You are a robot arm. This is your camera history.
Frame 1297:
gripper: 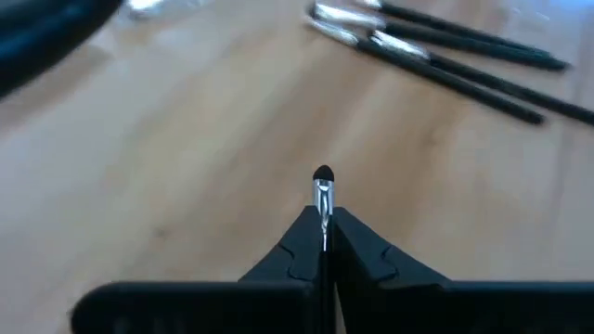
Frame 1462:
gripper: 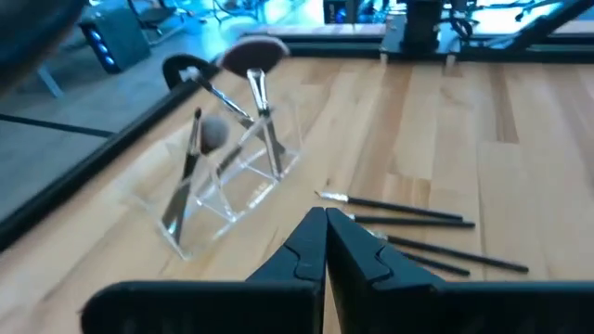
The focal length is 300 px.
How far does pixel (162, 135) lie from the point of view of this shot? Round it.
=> It's roughly 17 inches from the lens.
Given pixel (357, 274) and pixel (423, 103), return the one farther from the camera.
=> I think pixel (423, 103).
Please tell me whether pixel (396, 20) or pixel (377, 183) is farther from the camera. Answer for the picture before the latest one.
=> Pixel (396, 20) is the more distant one.
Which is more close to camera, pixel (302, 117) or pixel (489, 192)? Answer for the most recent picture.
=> Pretty sure it's pixel (489, 192).
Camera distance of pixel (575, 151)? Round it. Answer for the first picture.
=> Pixel (575, 151) sits about 5 inches away.
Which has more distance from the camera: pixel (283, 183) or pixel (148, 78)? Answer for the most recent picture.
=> pixel (148, 78)
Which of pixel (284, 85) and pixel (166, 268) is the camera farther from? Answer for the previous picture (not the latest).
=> Pixel (284, 85).
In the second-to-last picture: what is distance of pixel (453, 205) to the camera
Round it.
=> About 5 inches.
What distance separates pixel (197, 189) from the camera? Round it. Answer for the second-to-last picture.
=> 5 inches, roughly.
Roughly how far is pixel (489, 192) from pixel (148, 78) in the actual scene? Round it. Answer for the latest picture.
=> roughly 126 inches
